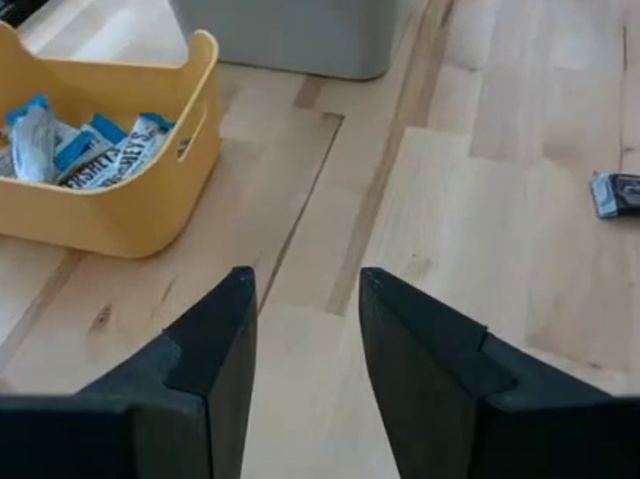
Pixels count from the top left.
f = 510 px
Input: Let me know the depth of the dark candy bar at pixel 631,195.
Output: It's roughly 28.8 cm from the lens.
Input: If you want to line up with the dark candy bar at pixel 631,195, is it a left or a right move?
Output: From what I can see, right.
Input: Estimate depth: the grey basket at pixel 286,26.
Output: About 37.6 cm.
